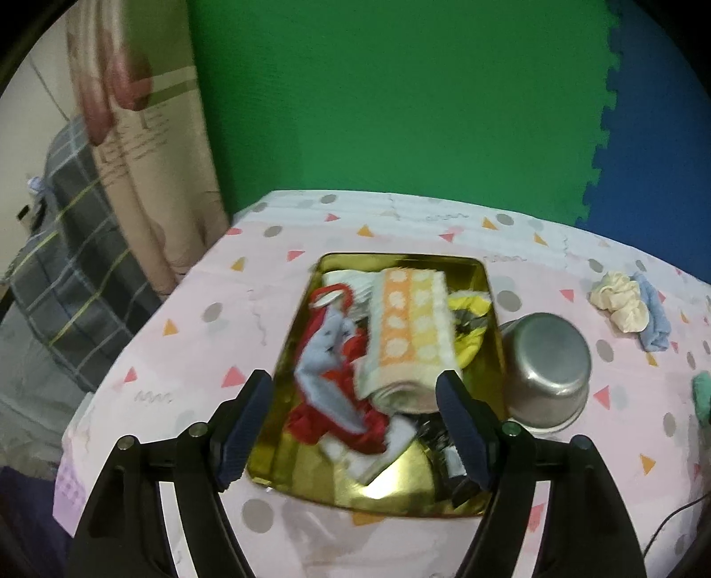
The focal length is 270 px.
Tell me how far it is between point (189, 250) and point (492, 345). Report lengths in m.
Straight line: 0.509m.
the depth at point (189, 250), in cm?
44.6cm or so.
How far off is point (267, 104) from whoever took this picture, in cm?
The depth is 41.3cm.
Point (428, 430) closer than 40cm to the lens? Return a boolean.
True
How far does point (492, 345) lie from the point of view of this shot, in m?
I'd estimate 0.209m.
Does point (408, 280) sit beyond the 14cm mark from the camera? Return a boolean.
True
